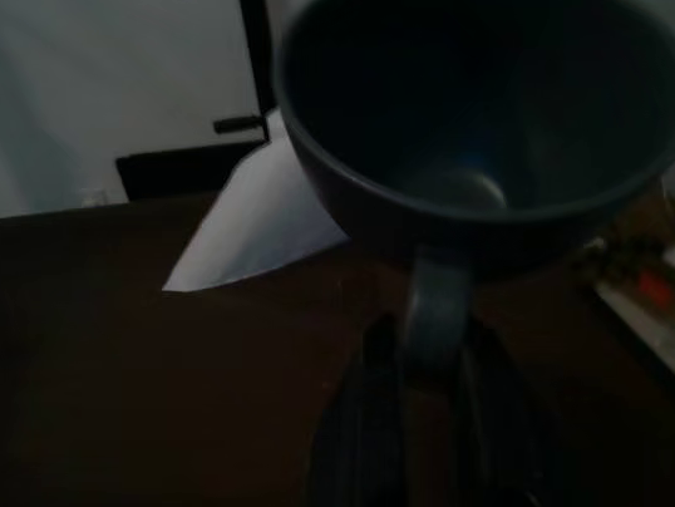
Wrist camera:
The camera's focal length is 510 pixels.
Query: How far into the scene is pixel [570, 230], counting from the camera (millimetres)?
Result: 92 mm
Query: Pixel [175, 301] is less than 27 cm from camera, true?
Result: No
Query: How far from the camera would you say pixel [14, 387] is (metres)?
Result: 0.298 m
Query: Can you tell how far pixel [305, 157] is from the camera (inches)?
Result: 4.2 in
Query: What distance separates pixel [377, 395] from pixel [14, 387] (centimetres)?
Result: 29.5 cm
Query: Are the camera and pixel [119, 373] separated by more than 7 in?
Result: Yes
